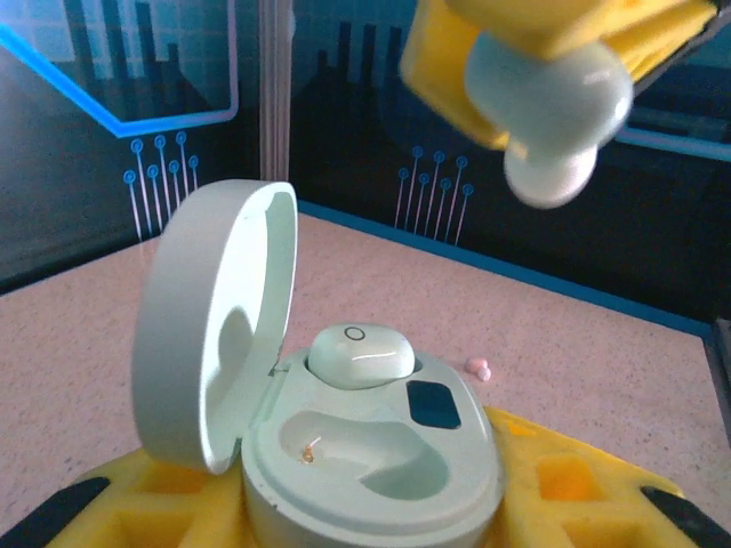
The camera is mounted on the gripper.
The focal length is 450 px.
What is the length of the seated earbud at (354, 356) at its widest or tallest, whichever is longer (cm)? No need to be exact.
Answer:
Roughly 2cm.
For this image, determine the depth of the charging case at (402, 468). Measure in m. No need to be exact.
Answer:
Roughly 0.06m.
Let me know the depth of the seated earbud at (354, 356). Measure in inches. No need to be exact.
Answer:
Roughly 3in.
